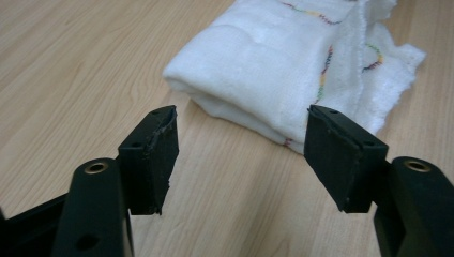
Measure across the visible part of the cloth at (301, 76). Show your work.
Physical size ≈ 17.9 cm
Edge pixels: (164, 76), (414, 76)
Size in pixels = 414 - 164 = 250 px
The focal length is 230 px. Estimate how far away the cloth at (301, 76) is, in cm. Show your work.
Depth = focal length · physical size / size in pixels = 230 · 17.9 / 250 = 16.5 cm
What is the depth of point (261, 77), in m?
0.156
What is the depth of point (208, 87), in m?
0.156
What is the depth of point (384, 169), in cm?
7.5
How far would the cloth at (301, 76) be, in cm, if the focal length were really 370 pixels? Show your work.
Depth = focal length · physical size / size in pixels = 370 · 17.9 / 250 = 26.5 cm
